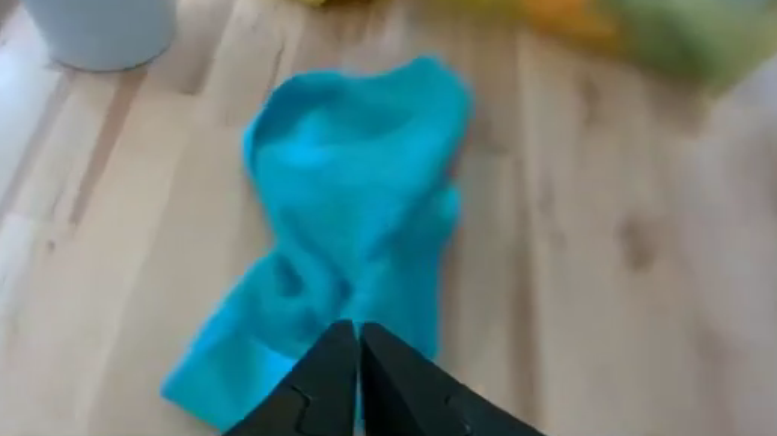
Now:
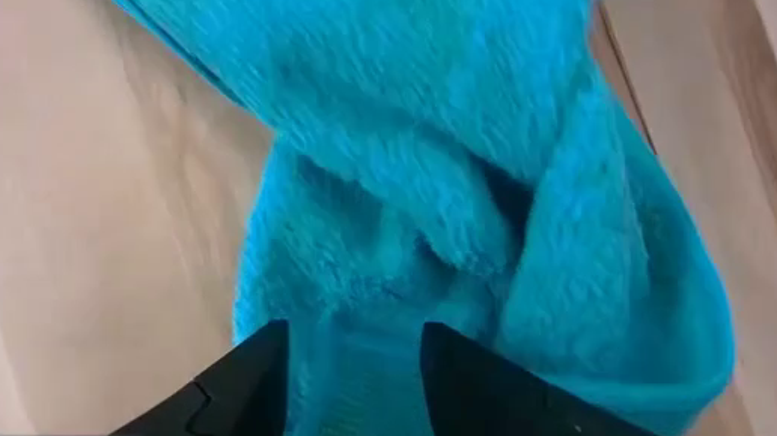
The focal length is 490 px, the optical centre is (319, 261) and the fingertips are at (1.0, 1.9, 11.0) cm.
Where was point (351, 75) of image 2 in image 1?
[307, 228]
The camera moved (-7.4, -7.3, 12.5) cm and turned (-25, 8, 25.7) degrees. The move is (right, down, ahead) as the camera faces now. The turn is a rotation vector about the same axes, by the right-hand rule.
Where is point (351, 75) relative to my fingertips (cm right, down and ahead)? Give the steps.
Same point in image 1: (307, 228)
Lens distortion: small
Corrected for the turn = (307, 228) rotated by (25, -8, -25.7) degrees = (165, 24)
Shift in x = 165 - 351 = -186 px
Pixels from centre = 165 - 319 = -154 px
Depth = (focal length * move right - pixels from centre * move ahead) / shift = (490 * (-7.4) - (-154) * 12.5) / (-186) = (-3626 - (-1925)) / (-186) = -1701 / (-186) = 9.1 cm
Right of the camera = (x - centre x) * depth / focal length = (351 - 319) * 9.1 / 490 = 0.6 cm
Down from the camera = (y - centre y) * depth / focal length = (75 - 261) * 9.1 / 490 = -3.5 cm
Offset = (right, down, depth) - fingertips = (0.6, -3.5, 9.1) - (1.0, 1.9, 11.0) = (-0.4, -5.4, -1.9) cm
If I closed now, would that point be between the fingertips? no
